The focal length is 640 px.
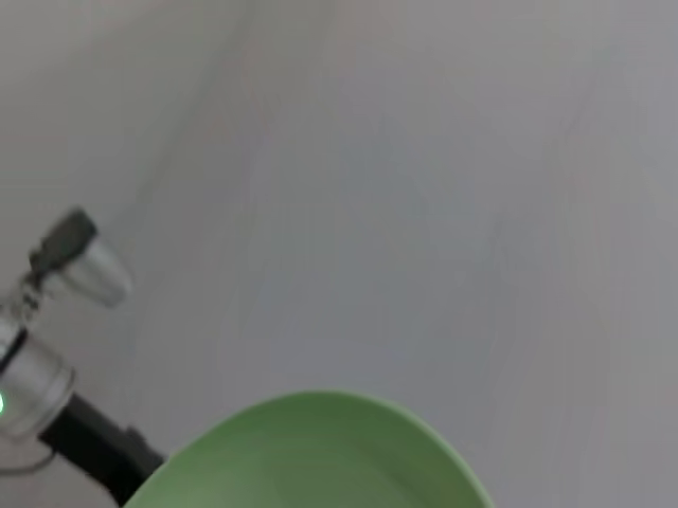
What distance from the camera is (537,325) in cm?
58.9

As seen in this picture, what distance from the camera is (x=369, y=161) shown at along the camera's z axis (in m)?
0.769

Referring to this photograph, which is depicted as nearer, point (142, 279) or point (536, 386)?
point (536, 386)

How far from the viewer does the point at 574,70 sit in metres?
0.643

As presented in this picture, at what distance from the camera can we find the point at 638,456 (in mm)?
503

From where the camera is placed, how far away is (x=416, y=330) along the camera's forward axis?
66.4cm

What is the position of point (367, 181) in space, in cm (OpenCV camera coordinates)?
(2.5, -8.8, 76.1)

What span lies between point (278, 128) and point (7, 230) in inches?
14.85

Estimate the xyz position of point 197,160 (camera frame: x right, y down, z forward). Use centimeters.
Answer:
(-21.5, -13.8, 93.2)

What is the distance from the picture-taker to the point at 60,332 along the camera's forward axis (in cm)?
98.4

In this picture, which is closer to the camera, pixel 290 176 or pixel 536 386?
pixel 536 386

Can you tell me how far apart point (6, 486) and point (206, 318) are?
0.415 meters

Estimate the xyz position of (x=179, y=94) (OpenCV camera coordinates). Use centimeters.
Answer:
(-23.7, -22.9, 91.7)

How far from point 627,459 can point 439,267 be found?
0.253 meters

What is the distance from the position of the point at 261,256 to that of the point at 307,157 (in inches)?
5.59

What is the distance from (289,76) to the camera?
0.881 metres

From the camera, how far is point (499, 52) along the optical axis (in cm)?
69.8

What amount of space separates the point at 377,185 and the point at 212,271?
0.265 meters

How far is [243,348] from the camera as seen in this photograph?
0.800 metres

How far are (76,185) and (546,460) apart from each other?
0.690m

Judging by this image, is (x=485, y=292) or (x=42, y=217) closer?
(x=485, y=292)
